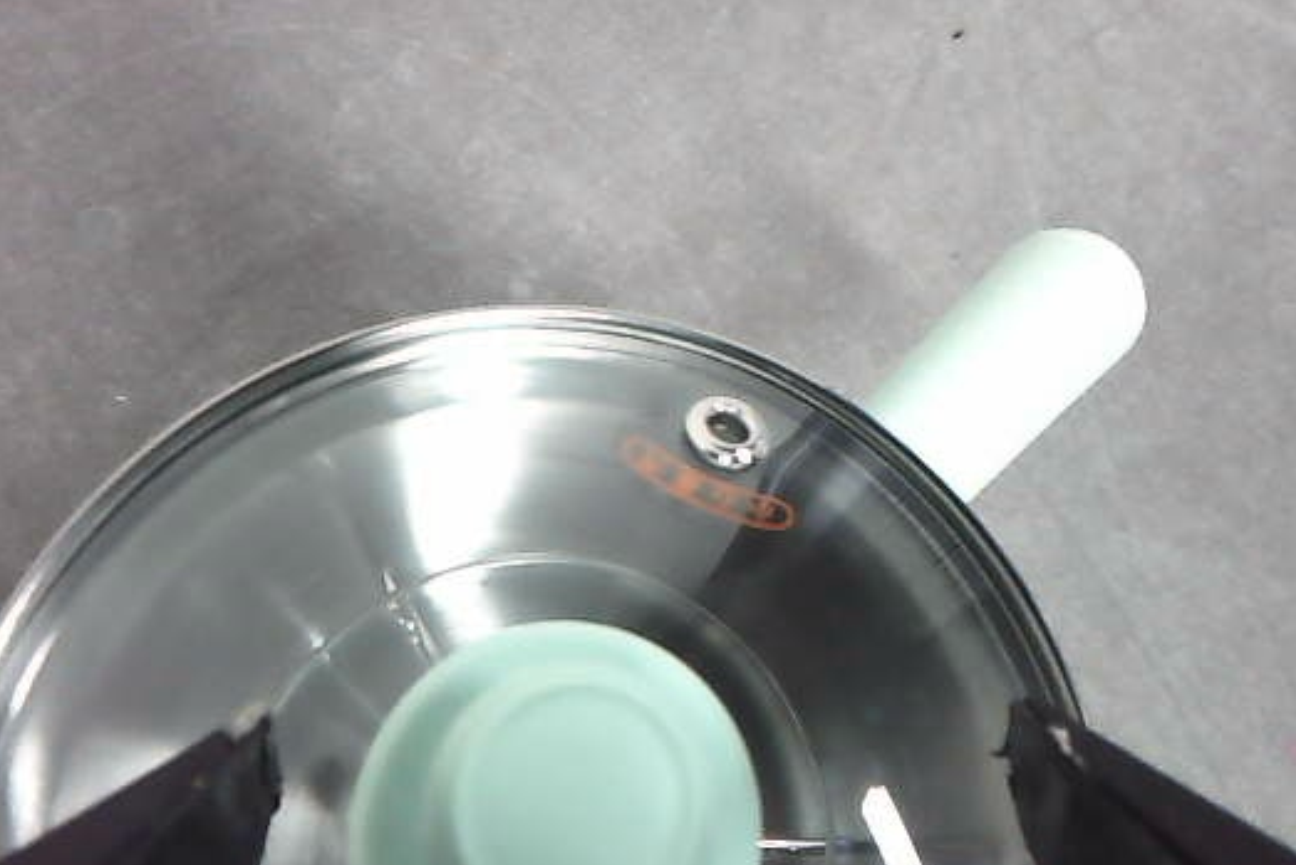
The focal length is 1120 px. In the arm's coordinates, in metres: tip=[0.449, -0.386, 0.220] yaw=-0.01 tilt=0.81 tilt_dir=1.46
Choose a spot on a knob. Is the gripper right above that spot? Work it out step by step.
Knob: at (556, 829)
Going straight down, the gripper lands at: (652, 745)
Offset right in the image ≈ -0.010 m
Offset up in the image ≈ -0.009 m
Image right, in the arm's axes = (cos(yaw), sin(yaw)) = (cos(-0.01), sin(-0.01)) = (1.000, -0.010)
Image up, in the arm's axes = (-sin(yaw), cos(yaw)) = (0.010, 1.000)
Move = offset right * image right + offset up * image up = -0.010 * (1.000, -0.010) + (-0.009) * (0.010, 1.000) = (-0.010, -0.009) m
New position = tip + move = (0.449, -0.386) + (-0.010, -0.009) = (0.439, -0.395) m
Distance to move = sqrt((-0.010)^2 + (-0.009)^2) = 0.013 m
Lined up (within 0.02 m)? 0.013 < 0.02, so yes
